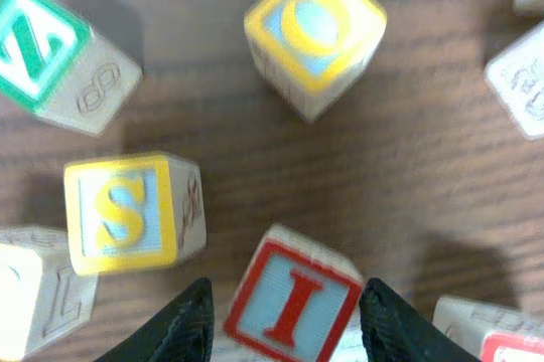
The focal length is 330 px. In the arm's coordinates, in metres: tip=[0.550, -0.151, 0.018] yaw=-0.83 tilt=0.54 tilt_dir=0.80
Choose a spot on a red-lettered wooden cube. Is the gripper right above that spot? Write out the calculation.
Red-lettered wooden cube: pixel (300, 288)
Where the gripper would land: (280, 296)
Gap right in the image: about 0.005 m
Gap up in the image: about 0.004 m
Image right, in the arm's axes = (cos(yaw), sin(yaw)) = (cos(-0.83), sin(-0.83)) = (0.675, -0.738)
Image up, in the arm's axes = (-sin(yaw), cos(yaw)) = (0.738, 0.675)
Move = gap right * image right + gap up * image up = 0.005 * (0.675, -0.738) + 0.004 * (0.738, 0.675) = (0.006, -0.001) m
Target = tip + move = (0.550, -0.151) + (0.006, -0.001) = (0.556, -0.152) m
Distance to move = sqrt(0.006^2 + (-0.001)^2) = 0.006 m
Lined up (within 0.02 m)? 0.006 < 0.02, so yes
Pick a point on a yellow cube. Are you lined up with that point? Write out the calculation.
Yellow cube: pixel (133, 194)
Where the gripper would land: (280, 296)
Gap right in the image: about -0.040 m
Gap up in the image: about 0.029 m
Image right, in the arm's axes = (cos(yaw), sin(yaw)) = (cos(-0.83), sin(-0.83)) = (0.675, -0.738)
Image up, in the arm's axes = (-sin(yaw), cos(yaw)) = (0.738, 0.675)
Move = gap right * image right + gap up * image up = -0.040 * (0.675, -0.738) + 0.029 * (0.738, 0.675) = (-0.006, 0.049) m
Target = tip + move = (0.550, -0.151) + (-0.006, 0.049) = (0.544, -0.102) m
Distance to move = sqrt((-0.006)^2 + 0.049^2) = 0.049 m
Lined up (within 0.02 m)? 0.049 >= 0.02, so no
